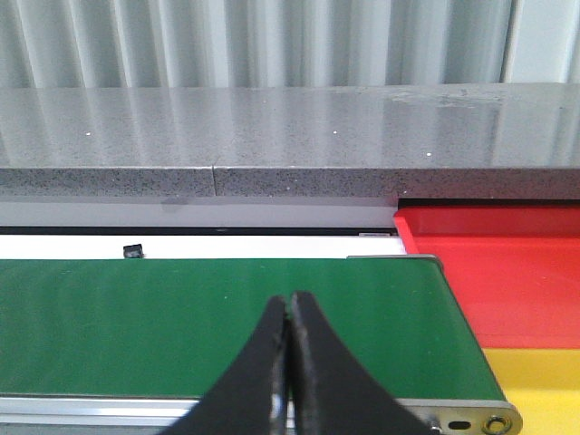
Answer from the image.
What's the distance from my viewpoint to point (200, 361)? Answer in a sentence.
Answer: It's 27.3 cm away.
What distance separates point (380, 42) from the camera? Answer in a sentence.
Answer: It's roughly 99.4 cm from the lens.
Which is at less depth: point (541, 229) or point (125, 53)? Tell me briefly.
Answer: Going with point (541, 229).
Say how far point (536, 323) is from point (380, 42). Tell me briefly.
Answer: Estimated: 75.7 cm.
